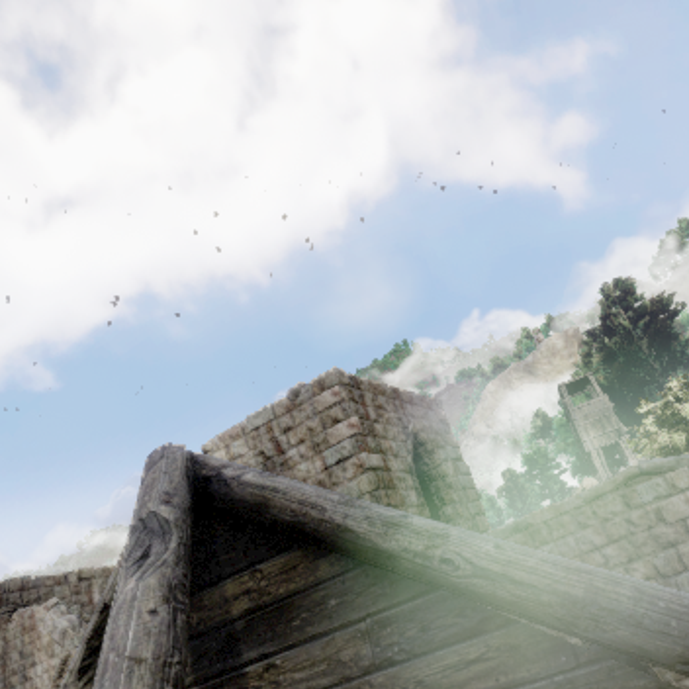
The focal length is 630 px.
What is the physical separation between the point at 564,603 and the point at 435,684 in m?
1.17

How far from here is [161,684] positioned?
130 inches

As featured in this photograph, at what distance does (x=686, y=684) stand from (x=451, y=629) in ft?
29.9

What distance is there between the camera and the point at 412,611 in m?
4.40

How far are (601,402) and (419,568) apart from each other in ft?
166

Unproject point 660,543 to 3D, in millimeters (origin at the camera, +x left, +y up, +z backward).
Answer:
(-5919, -3741, -11066)

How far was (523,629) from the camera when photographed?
3.92m

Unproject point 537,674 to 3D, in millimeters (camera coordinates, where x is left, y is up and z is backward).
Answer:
(-1233, -2098, -3828)

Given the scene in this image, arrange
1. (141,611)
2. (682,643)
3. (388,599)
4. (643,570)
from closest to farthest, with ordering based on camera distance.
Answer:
1. (682,643)
2. (141,611)
3. (388,599)
4. (643,570)

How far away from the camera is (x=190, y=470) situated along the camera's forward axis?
5509mm

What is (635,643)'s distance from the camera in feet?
11.3

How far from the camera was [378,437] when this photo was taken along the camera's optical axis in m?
14.6

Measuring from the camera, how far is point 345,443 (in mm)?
13802

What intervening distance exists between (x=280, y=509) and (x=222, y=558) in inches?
37.2

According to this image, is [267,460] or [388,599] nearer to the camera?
[388,599]

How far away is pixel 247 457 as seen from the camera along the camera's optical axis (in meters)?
15.3

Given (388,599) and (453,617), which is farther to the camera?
(388,599)

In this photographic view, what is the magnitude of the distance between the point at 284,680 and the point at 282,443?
9891 mm

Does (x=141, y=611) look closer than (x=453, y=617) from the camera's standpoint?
Yes

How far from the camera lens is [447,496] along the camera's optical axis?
53.6 ft

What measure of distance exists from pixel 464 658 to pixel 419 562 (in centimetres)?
69

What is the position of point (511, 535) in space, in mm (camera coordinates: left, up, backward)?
(-3505, -3985, -12584)

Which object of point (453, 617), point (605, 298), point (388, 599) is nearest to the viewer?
point (453, 617)
